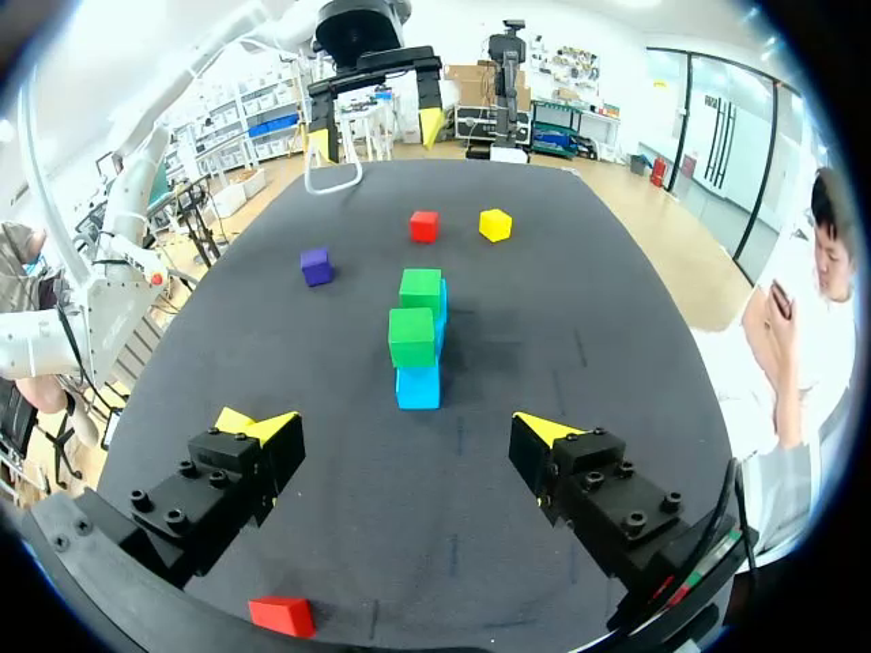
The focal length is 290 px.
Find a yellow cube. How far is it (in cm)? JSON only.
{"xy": [494, 225], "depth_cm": 34.3}
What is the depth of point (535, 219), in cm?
39.8
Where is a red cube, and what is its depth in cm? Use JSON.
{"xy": [425, 221], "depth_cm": 34.5}
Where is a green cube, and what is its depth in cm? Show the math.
Position in the image: (413, 327)
Opposite edges: (410, 309), (413, 366)
Span in the image = sqrt((413 - 410)^2 + (366 - 309)^2) = 57 px
Real span: about 3.9 cm
Depth = focal length * real span / span in the image = 290 * 3.9 / 57 = 19.8 cm
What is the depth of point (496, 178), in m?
0.514
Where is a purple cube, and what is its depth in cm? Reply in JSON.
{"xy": [316, 265], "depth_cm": 30.0}
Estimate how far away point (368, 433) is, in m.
0.199
